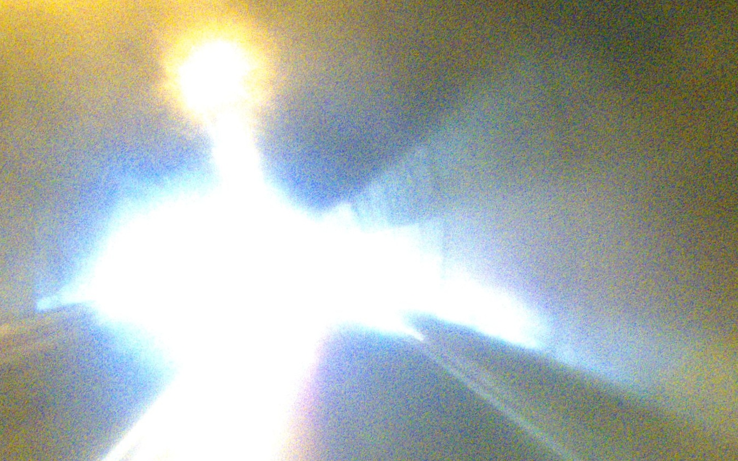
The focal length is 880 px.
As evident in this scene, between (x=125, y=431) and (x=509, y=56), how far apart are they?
8.96 meters

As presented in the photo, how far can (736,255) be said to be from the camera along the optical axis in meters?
8.04

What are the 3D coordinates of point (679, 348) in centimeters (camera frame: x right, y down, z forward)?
(310, 112, 885)

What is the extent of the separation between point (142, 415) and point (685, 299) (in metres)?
5.45

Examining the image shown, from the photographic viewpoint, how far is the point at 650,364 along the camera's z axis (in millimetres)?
9535

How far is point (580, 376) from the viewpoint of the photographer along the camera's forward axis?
11.0 metres

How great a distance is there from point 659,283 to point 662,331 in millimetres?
591

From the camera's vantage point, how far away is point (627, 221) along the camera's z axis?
10.7 m

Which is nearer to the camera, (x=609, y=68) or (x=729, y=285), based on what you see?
(x=729, y=285)

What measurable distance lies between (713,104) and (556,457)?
3.58 m

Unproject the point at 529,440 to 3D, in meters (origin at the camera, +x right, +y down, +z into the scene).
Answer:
(1.48, 1.84, 8.12)

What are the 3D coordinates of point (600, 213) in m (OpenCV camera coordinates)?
(2.99, -0.20, 11.51)

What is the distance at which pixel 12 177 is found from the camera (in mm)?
19127

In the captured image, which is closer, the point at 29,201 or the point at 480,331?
the point at 480,331

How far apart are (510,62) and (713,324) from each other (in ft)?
22.2

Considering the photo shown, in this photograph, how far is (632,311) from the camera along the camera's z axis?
10333 millimetres

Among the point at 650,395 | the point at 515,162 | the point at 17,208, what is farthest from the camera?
the point at 17,208

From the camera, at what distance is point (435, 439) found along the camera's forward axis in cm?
774

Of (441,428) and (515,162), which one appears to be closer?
(441,428)

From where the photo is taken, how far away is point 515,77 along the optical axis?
14114mm

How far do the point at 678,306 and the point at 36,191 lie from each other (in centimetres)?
1708

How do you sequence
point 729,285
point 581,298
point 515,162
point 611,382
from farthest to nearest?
1. point 515,162
2. point 581,298
3. point 611,382
4. point 729,285

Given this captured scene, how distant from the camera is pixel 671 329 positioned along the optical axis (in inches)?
359
